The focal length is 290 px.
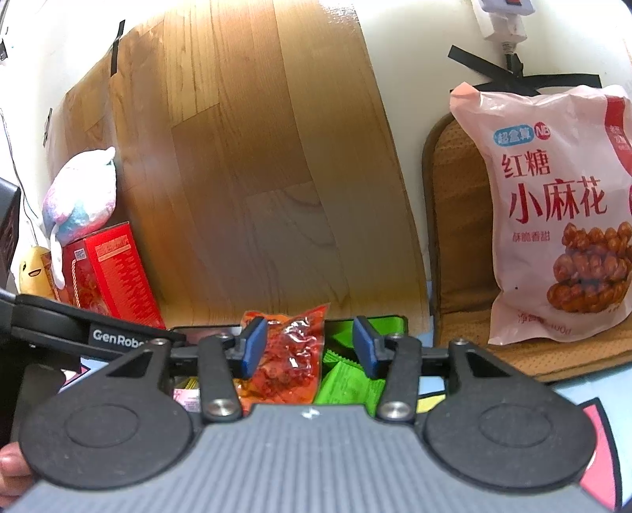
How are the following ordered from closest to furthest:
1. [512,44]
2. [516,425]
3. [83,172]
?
[516,425] < [512,44] < [83,172]

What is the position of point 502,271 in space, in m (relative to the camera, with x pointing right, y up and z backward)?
(0.168, -0.015, -0.215)

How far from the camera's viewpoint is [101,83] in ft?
1.20

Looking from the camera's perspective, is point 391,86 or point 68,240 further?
point 68,240

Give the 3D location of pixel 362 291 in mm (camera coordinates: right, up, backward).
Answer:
(65, -45, -348)

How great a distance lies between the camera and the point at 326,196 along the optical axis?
299 millimetres

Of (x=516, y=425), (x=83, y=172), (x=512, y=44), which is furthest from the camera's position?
(x=83, y=172)

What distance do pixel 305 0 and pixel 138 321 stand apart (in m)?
0.49

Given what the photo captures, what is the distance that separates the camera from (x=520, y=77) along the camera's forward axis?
213mm

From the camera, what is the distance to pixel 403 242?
0.31 metres

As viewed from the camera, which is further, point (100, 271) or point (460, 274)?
point (100, 271)

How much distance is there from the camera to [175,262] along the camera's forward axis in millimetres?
410

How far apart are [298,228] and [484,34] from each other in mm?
312

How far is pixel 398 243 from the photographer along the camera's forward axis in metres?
0.31

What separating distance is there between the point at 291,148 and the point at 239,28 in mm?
173

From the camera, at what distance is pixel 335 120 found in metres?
0.26

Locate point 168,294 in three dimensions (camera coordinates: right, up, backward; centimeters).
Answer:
(-22.8, -6.6, -43.9)

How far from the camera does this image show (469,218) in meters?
0.27

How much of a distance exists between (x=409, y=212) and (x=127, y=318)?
0.41m

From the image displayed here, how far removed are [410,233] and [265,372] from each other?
0.21m

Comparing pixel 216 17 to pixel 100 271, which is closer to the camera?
pixel 216 17

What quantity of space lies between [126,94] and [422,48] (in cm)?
43.1

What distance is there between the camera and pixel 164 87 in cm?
32.0
